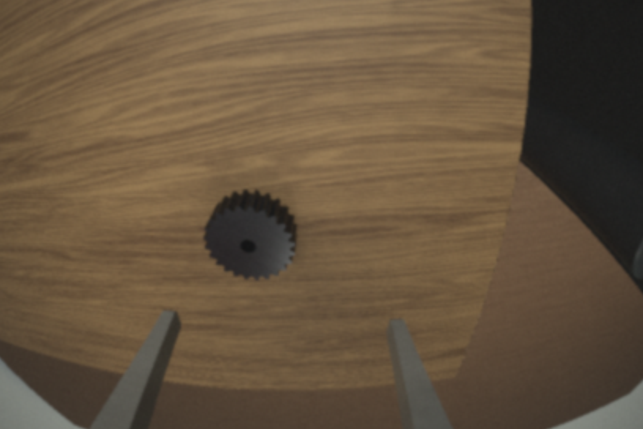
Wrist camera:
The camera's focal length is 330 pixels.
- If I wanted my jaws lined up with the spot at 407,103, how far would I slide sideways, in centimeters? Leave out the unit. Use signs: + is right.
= 5.8
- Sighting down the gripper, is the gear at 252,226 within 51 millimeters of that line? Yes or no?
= Yes.
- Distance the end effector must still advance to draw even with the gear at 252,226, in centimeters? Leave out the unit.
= 7.3
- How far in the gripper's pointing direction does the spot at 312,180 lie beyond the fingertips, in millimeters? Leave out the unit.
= 90
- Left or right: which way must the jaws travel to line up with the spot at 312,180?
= right
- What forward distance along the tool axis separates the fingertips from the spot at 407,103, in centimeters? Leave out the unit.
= 8.7
